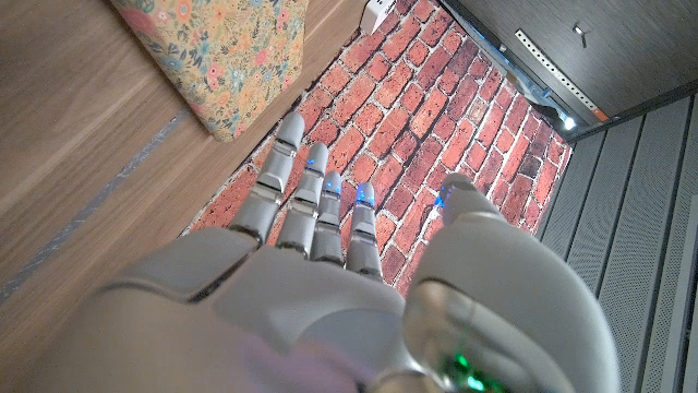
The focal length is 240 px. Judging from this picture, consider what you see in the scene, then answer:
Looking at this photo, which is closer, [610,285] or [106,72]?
[106,72]

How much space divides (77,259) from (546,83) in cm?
248.8

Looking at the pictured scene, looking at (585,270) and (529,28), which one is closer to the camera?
(585,270)

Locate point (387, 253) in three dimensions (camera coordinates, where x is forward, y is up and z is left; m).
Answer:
(0.654, -0.121, -0.092)

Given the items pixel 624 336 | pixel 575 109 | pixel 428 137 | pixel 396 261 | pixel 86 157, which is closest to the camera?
pixel 86 157

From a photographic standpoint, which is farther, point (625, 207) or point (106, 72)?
point (625, 207)

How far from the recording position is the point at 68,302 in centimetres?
35.6

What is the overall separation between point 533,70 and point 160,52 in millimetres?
2304

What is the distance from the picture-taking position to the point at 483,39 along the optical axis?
1.801 meters

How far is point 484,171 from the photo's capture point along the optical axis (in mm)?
804

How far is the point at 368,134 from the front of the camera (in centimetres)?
70.4

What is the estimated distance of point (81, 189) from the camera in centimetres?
26.5

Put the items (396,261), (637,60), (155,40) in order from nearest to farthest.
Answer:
1. (155,40)
2. (396,261)
3. (637,60)

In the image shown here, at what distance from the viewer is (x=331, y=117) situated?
684 millimetres

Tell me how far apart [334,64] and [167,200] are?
0.547 meters

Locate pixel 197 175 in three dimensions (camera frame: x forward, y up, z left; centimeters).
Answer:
(45.4, 5.2, 29.2)

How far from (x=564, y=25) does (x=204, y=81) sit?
2.105 metres

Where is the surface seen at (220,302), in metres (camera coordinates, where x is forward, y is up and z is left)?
(0.056, -0.021, 0.031)

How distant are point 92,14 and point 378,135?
23.47 inches

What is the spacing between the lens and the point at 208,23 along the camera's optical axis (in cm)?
24.6

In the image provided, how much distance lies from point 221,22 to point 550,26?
208.2cm

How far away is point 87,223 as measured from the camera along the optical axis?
0.301m

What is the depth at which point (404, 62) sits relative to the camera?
2.584 feet
